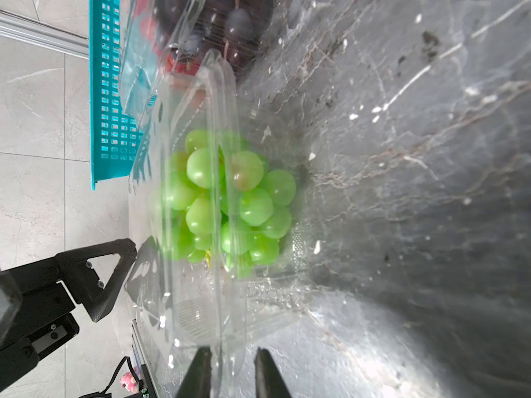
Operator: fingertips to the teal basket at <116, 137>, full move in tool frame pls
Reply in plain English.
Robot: Move the gripper 18.5 centimeters to the left, 2.5 centimeters up and 32.2 centimeters forward.
